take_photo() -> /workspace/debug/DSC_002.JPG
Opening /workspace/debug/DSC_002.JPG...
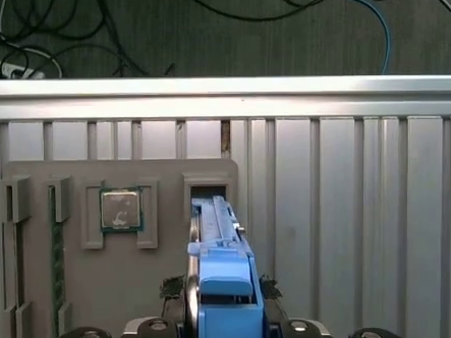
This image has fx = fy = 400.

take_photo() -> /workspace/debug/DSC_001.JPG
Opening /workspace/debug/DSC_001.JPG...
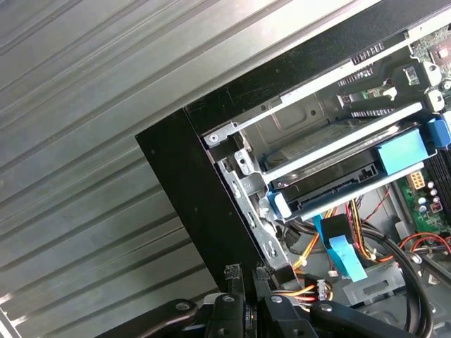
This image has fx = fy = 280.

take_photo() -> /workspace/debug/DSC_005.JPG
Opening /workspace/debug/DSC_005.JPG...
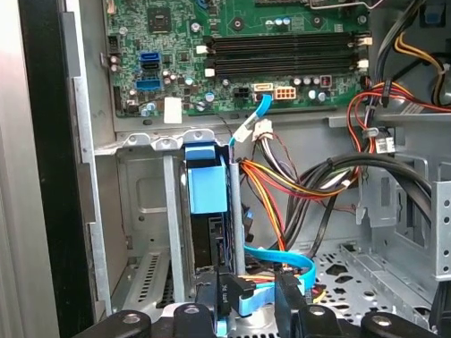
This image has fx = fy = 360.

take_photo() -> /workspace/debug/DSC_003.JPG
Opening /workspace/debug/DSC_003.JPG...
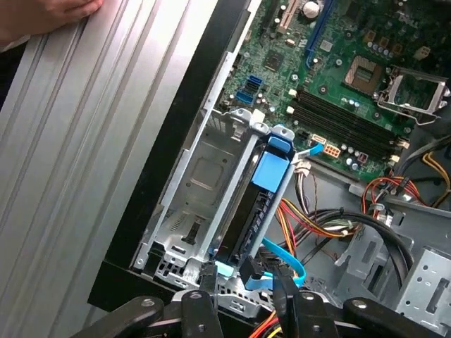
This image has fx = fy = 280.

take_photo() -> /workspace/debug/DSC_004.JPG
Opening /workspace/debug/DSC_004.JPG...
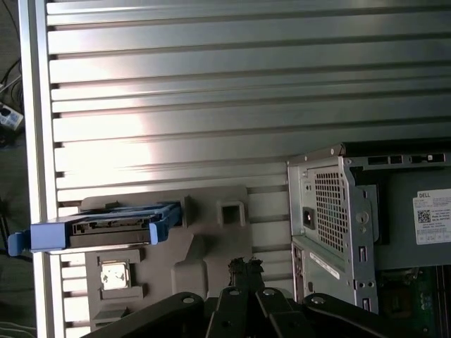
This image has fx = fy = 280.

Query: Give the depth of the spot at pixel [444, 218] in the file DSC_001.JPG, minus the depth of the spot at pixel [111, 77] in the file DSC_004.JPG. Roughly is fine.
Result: -5 cm
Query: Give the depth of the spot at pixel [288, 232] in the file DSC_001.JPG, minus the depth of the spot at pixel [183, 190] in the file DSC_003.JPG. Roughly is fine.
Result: -8 cm
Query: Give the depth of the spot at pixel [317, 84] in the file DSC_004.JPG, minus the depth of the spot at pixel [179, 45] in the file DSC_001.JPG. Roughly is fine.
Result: 5 cm
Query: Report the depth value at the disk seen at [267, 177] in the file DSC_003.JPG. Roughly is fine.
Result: 21 cm
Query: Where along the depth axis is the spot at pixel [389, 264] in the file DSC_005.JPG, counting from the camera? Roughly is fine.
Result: 34 cm
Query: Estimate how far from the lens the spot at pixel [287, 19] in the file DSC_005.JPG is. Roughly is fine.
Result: 33 cm
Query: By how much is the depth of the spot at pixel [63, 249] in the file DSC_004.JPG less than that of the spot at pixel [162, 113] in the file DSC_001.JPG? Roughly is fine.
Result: 14 cm
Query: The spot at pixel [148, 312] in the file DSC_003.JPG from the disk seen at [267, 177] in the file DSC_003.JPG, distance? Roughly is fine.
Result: 14 cm
